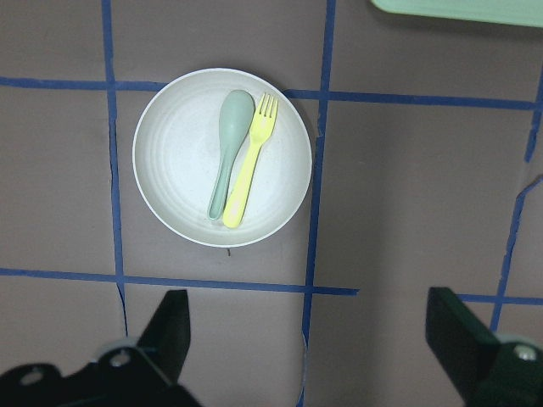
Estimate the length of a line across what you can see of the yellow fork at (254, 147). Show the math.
Real size ≈ 15.5 cm
Endpoints: (228, 226), (272, 96)
Size in the image = √((272 − 228)² + (226 − 96)²) = 137 px
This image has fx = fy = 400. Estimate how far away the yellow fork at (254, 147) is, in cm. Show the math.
Depth = focal length × real size / size in the image = 400 × 15.5 / 137 = 45.3 cm
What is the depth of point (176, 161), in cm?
45.7
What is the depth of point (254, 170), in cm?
45.6
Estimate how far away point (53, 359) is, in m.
0.529
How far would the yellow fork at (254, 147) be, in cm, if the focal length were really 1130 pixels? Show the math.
Depth = focal length × real size / size in the image = 1130 × 15.5 / 137 = 127.8 cm
